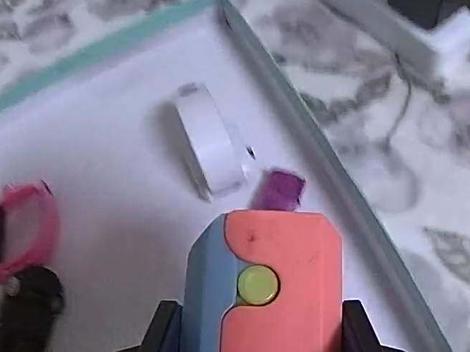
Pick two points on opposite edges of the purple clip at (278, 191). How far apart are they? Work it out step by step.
Real size ≈ 2.3 cm
Endpoints: (258, 187), (301, 197)
Size in the image = √((301 - 258)² + (197 - 187)²) = 44 px
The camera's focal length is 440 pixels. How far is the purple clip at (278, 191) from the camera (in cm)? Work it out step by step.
Distance from the camera = focal length × real size / size in the image = 440 × 2.3 / 44 = 23.0 cm
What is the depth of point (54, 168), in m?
0.267
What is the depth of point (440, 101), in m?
0.255
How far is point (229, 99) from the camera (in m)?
0.271
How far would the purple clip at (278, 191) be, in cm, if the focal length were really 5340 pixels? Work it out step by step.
Distance from the camera = focal length × real size / size in the image = 5340 × 2.3 / 44 = 279.1 cm
